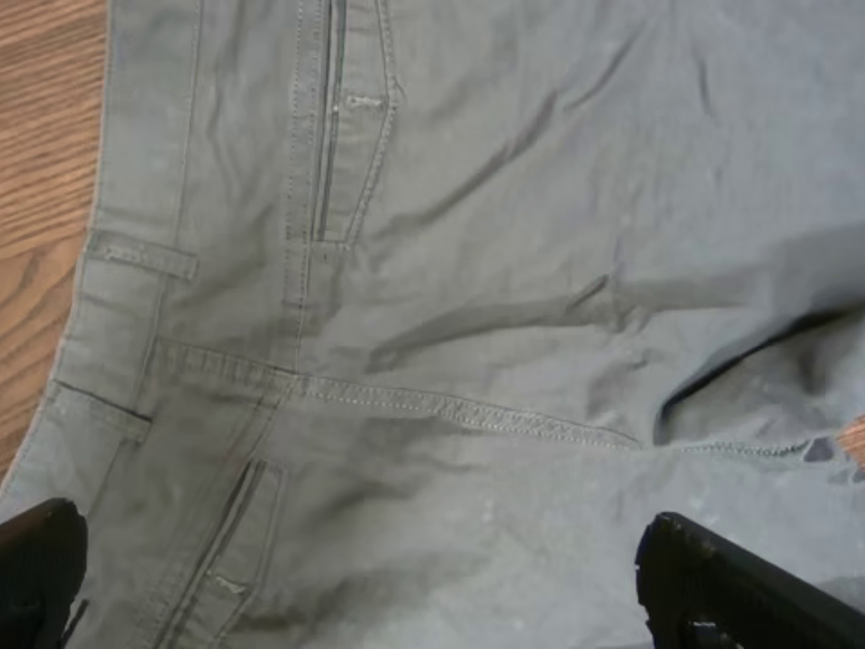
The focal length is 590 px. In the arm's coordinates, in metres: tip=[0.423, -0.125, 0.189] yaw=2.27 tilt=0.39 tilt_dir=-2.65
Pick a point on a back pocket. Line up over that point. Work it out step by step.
Back pocket: at (357, 80)
Where the gripper would land: (332, 364)
Offset right in the picture ≈ 0.011 m
Offset up in the picture ≈ 0.137 m
Picture right, in the arm's axes = (cos(yaw), sin(yaw)) = (cos(2.27), sin(2.27)) = (-0.644, 0.765)
Picture up, in the arm's axes = (-sin(yaw), cos(yaw)) = (-0.765, -0.644)
Move = offset right × picture right + offset up × picture up = 0.011 × (-0.644, 0.765) + 0.137 × (-0.765, -0.644) = (-0.112, -0.080) m
Goal = tip + move = (0.423, -0.125) + (-0.112, -0.080) = (0.311, -0.205) m
Length of the move = √((-0.112)² + (-0.080)²) = 0.138 m
Already lined up (within 0.02 m)? 0.138 ≥ 0.02, so no
